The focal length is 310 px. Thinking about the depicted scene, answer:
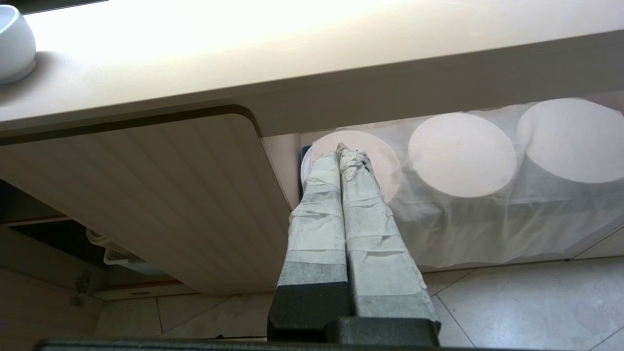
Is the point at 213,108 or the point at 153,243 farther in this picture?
the point at 153,243

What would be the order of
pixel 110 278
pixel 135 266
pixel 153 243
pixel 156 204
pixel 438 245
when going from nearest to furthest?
pixel 156 204, pixel 153 243, pixel 438 245, pixel 135 266, pixel 110 278

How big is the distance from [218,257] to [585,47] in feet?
2.633

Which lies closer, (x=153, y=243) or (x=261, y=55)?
(x=261, y=55)

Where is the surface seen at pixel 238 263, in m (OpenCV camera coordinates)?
(-0.209, 0.237, 0.854)

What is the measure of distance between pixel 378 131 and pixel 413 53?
1.653 feet

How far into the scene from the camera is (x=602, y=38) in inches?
13.15

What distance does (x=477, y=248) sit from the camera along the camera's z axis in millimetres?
846

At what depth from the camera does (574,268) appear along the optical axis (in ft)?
3.430

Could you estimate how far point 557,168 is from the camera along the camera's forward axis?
2.370ft

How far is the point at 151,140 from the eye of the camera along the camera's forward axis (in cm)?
42.3

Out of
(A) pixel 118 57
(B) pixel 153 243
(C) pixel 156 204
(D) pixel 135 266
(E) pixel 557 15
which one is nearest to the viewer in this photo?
(E) pixel 557 15

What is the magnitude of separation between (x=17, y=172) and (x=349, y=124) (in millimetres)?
508

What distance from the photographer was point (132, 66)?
406 mm

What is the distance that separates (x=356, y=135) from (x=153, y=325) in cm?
99.7

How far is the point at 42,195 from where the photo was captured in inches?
20.78

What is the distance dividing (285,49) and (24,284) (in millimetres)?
1053

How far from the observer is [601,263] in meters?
1.045

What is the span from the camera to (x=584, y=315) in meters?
0.962

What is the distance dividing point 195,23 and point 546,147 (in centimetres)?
81.3

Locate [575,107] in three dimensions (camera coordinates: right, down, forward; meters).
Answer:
(0.686, -0.185, 0.806)

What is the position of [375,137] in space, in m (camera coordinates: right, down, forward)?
(0.162, -0.106, 0.829)

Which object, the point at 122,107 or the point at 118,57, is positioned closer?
the point at 122,107
